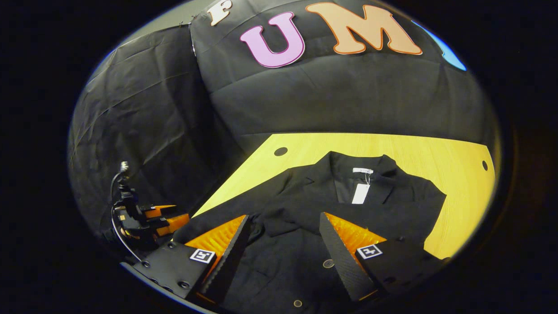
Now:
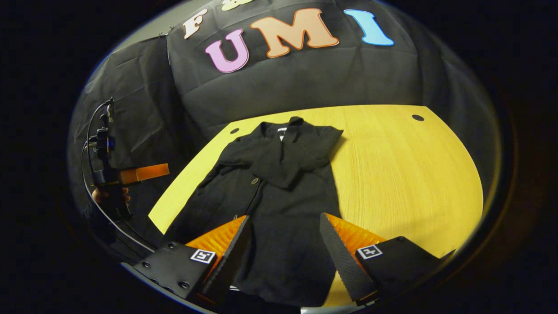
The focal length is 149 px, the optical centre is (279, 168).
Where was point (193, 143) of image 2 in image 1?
[224, 152]
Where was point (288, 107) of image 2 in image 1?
[355, 126]
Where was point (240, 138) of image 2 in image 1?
[295, 171]
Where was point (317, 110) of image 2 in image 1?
[396, 139]
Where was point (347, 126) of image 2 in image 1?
[441, 180]
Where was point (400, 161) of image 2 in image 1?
out of view
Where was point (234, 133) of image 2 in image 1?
[281, 154]
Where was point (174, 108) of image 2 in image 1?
[201, 108]
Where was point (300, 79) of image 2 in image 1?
[377, 89]
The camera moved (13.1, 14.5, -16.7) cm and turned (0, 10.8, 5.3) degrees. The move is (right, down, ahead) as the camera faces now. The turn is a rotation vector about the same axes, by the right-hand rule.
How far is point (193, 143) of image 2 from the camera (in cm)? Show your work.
Same point in image 1: (224, 152)
Lens distortion: too large to triangulate
Depth ≈ 103.6 cm
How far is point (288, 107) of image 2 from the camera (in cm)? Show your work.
Same point in image 1: (355, 126)
Lens distortion: too large to triangulate
Depth ≈ 70.9 cm
